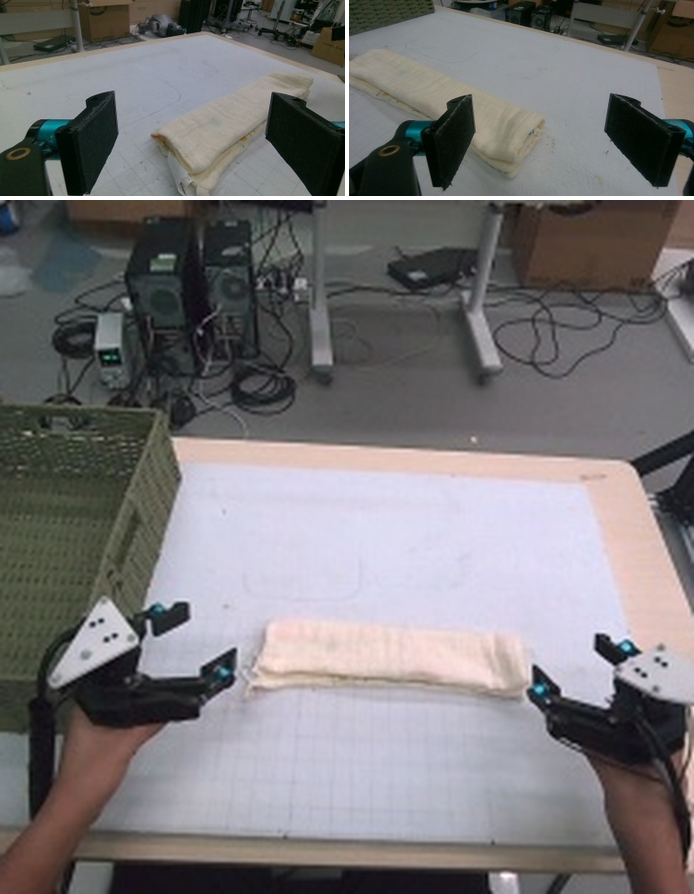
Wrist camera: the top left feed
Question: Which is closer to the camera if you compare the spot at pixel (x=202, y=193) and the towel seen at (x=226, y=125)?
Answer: the spot at pixel (x=202, y=193)

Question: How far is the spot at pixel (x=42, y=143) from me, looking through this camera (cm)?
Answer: 7.1 cm

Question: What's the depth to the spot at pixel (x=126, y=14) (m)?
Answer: 2.464 m

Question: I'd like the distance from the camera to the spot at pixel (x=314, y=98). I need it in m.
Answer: 0.362 m

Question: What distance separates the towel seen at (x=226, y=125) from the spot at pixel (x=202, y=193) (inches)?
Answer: 3.7 in

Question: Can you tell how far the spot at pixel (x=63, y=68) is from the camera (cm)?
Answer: 36.4 cm

